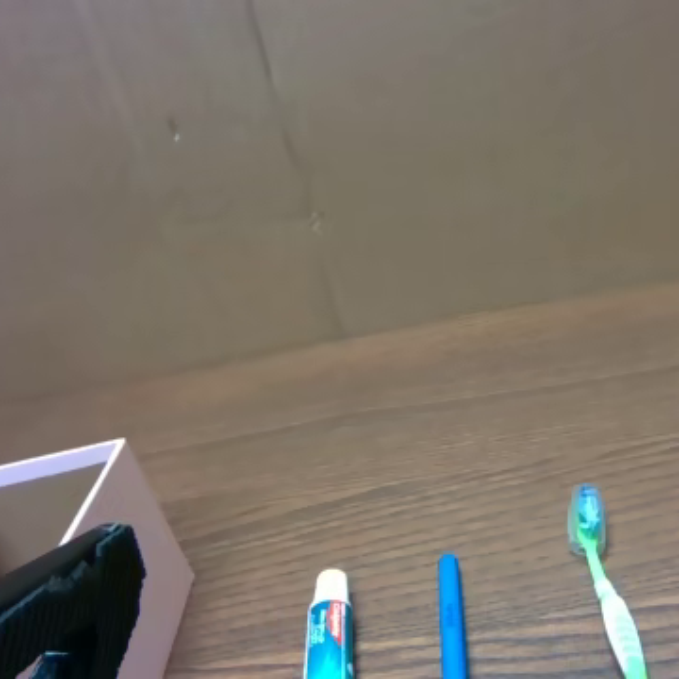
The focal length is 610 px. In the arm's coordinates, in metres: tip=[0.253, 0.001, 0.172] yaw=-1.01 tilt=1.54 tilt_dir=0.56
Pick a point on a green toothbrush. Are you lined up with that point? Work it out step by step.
Green toothbrush: pixel (585, 517)
Spot straight below the gripper: below the image
Offset right in the image: about 0.053 m
Offset up in the image: about 0.179 m
Image right, in the arm's axes = (cos(yaw), sin(yaw)) = (cos(-1.01), sin(-1.01)) = (0.532, -0.847)
Image up, in the arm's axes = (-sin(yaw), cos(yaw)) = (0.847, 0.532)
Move = offset right * image right + offset up * image up = 0.053 * (0.532, -0.847) + 0.179 * (0.847, 0.532) = (0.180, 0.050) m
Target = tip + move = (0.253, 0.001) + (0.180, 0.050) = (0.433, 0.051) m
Distance to move = sqrt(0.180^2 + 0.050^2) = 0.187 m
Lined up (within 0.02 m)? 0.187 >= 0.02, so no
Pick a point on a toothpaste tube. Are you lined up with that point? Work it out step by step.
Toothpaste tube: pixel (329, 615)
Spot straight below the gripper: below the image
Offset right in the image: about -0.080 m
Offset up in the image: about 0.136 m
Image right, in the arm's axes = (cos(yaw), sin(yaw)) = (cos(-1.01), sin(-1.01)) = (0.532, -0.847)
Image up, in the arm's axes = (-sin(yaw), cos(yaw)) = (0.847, 0.532)
Move = offset right * image right + offset up * image up = -0.080 * (0.532, -0.847) + 0.136 * (0.847, 0.532) = (0.073, 0.140) m
Target = tip + move = (0.253, 0.001) + (0.073, 0.140) = (0.326, 0.141) m
Distance to move = sqrt(0.073^2 + 0.140^2) = 0.158 m
Lined up (within 0.02 m)? 0.158 >= 0.02, so no
